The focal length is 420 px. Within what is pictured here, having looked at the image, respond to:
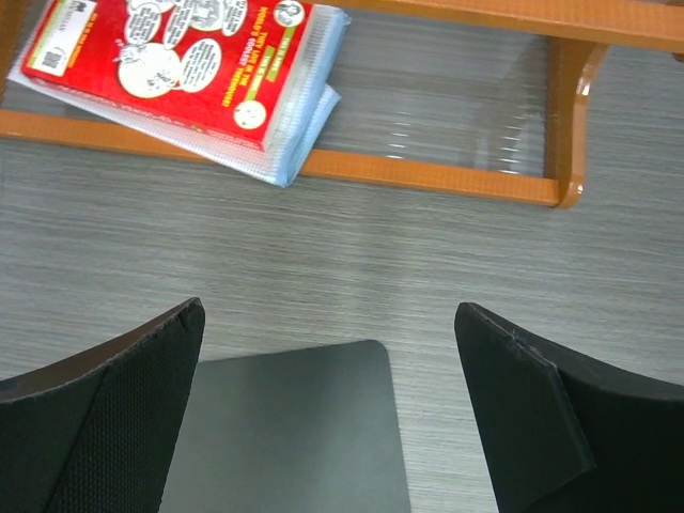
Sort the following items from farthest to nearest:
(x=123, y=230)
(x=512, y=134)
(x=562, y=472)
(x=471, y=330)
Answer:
1. (x=512, y=134)
2. (x=123, y=230)
3. (x=471, y=330)
4. (x=562, y=472)

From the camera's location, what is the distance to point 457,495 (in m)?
0.313

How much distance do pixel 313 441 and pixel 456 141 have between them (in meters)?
0.269

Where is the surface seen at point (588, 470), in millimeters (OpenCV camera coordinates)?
(44, 38, 75)

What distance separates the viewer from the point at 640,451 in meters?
0.062

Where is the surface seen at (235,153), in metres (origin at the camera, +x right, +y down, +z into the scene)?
(-0.081, -0.079, 0.315)

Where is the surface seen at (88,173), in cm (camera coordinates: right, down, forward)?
(-21.1, -7.1, 34.4)

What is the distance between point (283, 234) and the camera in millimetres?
341

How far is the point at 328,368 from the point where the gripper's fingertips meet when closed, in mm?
186

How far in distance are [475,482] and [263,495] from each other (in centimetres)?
15.9

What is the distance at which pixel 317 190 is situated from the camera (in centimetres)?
34.8

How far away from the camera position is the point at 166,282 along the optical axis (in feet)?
1.088

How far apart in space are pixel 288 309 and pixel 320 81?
0.183 meters

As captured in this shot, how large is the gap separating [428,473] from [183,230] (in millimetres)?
269

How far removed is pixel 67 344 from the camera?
321 mm

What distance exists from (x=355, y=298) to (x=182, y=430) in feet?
0.538

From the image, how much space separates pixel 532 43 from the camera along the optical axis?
376 millimetres

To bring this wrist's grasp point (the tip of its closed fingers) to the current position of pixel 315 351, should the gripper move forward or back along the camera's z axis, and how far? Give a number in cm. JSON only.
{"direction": "forward", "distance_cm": 17.5}

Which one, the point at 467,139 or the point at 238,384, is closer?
the point at 238,384

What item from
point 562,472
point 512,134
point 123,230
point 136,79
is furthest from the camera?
point 512,134

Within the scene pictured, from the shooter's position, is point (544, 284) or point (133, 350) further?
point (544, 284)

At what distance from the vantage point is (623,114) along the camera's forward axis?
0.370 m

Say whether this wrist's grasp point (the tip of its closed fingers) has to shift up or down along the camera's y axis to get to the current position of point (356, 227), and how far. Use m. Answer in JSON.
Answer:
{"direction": "up", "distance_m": 0.044}

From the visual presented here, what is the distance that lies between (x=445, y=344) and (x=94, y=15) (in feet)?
1.238

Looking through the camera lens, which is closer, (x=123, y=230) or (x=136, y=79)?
(x=136, y=79)

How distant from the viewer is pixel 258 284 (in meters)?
0.334

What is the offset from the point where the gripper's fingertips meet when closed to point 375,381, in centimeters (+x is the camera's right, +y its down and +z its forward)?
(2.8, 7.6, 17.5)
